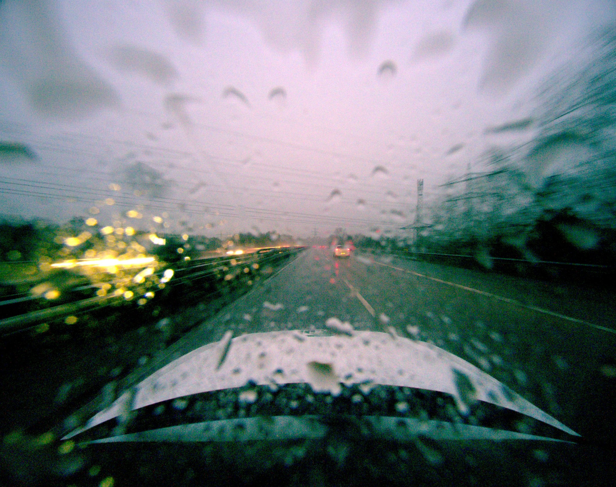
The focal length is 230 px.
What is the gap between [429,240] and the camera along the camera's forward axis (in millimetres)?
26834

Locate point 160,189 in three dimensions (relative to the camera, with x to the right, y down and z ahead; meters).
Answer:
(-3.20, -1.10, 4.84)

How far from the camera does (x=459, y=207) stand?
84.4ft

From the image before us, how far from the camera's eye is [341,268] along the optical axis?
2500 cm

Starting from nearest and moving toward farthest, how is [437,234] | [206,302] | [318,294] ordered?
[206,302]
[318,294]
[437,234]

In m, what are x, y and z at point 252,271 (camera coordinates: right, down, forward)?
(-3.07, 1.49, 11.91)

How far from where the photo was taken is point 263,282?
938 centimetres

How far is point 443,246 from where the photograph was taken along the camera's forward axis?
24.6 metres

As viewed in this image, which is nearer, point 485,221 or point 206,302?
point 206,302

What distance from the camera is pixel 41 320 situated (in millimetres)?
4036

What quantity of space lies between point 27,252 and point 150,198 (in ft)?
67.7

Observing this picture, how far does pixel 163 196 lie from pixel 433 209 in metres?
27.7

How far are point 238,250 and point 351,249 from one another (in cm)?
1632

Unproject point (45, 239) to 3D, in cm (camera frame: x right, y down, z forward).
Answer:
(-2140, -21, 1851)

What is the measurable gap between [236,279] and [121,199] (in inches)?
208

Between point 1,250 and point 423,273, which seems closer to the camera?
point 423,273

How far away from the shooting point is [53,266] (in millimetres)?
17932

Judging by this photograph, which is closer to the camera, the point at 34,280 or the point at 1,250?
the point at 34,280

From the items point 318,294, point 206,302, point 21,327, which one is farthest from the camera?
point 318,294

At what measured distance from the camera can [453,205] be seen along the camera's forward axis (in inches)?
1013

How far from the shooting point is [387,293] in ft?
23.2

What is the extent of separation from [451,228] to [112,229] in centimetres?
2920

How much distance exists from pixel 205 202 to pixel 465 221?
29.9 meters
